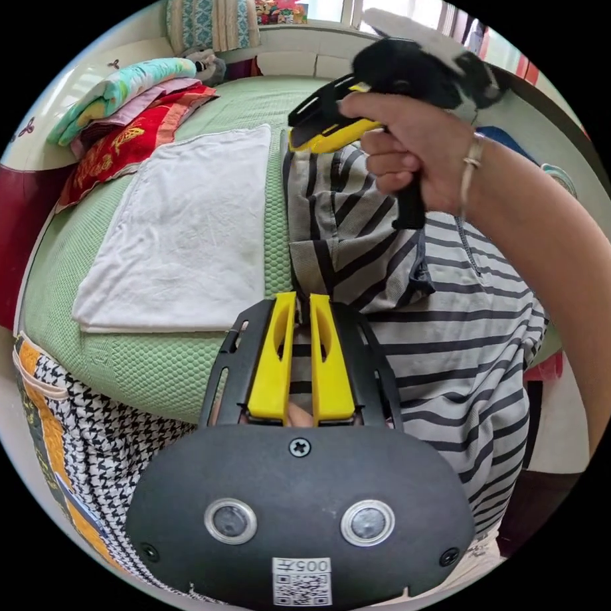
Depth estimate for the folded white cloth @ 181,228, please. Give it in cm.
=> About 20.0 centimetres from the camera.
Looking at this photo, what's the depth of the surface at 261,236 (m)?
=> That's 0.204 metres.
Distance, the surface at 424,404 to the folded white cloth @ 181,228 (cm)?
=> Best guess: 36.6 centimetres.
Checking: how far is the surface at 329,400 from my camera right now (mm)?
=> I'd estimate 66 millimetres.
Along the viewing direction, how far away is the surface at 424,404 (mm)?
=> The depth is 169 millimetres.
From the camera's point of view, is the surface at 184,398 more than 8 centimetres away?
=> yes
